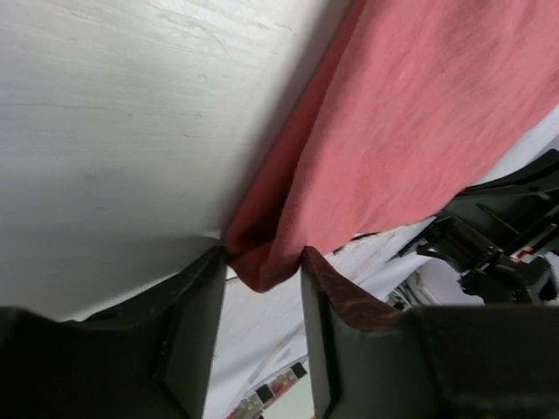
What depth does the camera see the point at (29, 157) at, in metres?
Approximately 0.070 m.
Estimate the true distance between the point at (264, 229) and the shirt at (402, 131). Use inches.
Approximately 3.0 in.
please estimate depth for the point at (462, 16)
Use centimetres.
Approximately 11.6 cm.
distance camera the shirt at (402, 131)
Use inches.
Approximately 6.0 in.
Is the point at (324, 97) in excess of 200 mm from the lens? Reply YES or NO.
NO.
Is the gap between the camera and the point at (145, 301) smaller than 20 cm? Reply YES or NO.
YES.
